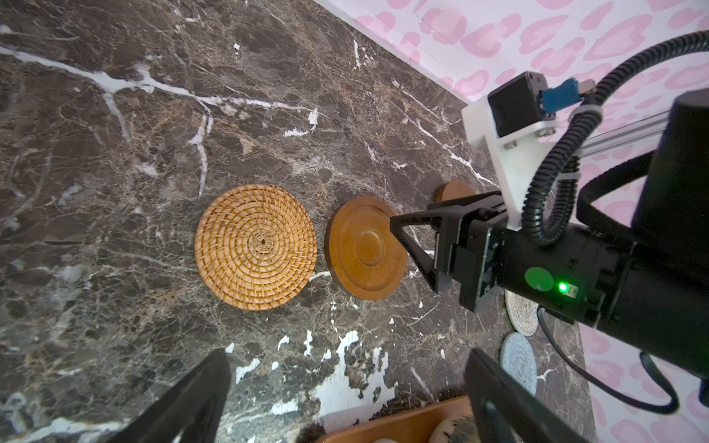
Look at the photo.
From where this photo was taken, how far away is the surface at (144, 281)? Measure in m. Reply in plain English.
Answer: The estimated depth of the surface at (144, 281) from the camera is 0.181 m.
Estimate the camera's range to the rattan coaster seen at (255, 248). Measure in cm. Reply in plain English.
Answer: The distance from the camera to the rattan coaster seen at (255, 248) is 22.1 cm.
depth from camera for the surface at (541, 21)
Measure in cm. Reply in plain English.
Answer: The depth of the surface at (541, 21) is 37.2 cm.
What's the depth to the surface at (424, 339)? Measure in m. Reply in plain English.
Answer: The surface at (424, 339) has a depth from the camera of 0.312 m.
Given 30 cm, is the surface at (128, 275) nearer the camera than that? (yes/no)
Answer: yes
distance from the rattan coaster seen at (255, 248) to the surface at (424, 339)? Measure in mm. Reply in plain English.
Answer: The rattan coaster seen at (255, 248) and the surface at (424, 339) are 233 mm apart.
